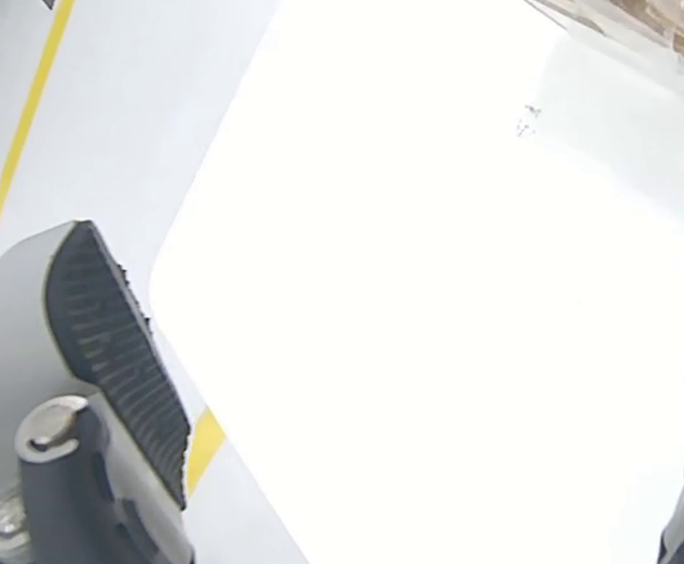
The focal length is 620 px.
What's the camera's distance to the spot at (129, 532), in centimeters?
7.9 cm
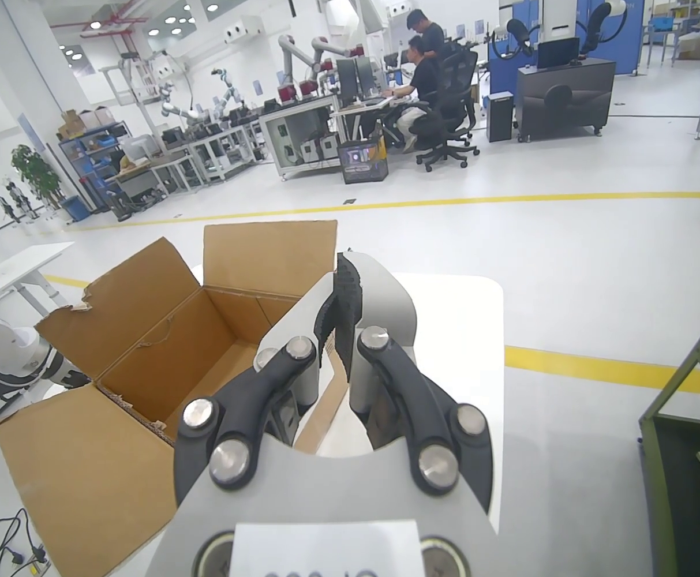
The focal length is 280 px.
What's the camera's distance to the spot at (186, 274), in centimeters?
49.5 cm
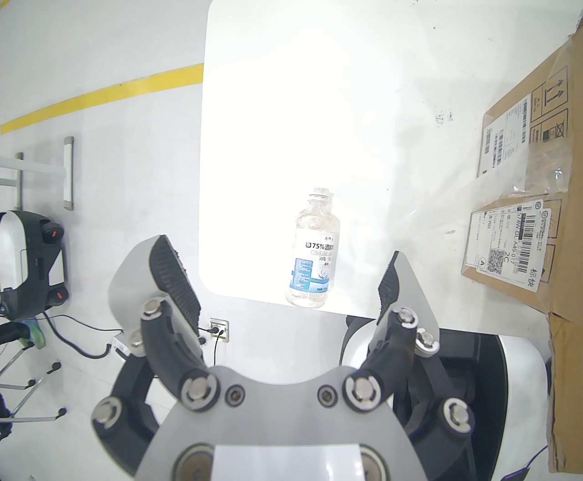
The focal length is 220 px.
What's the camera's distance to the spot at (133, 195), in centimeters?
121.4 cm
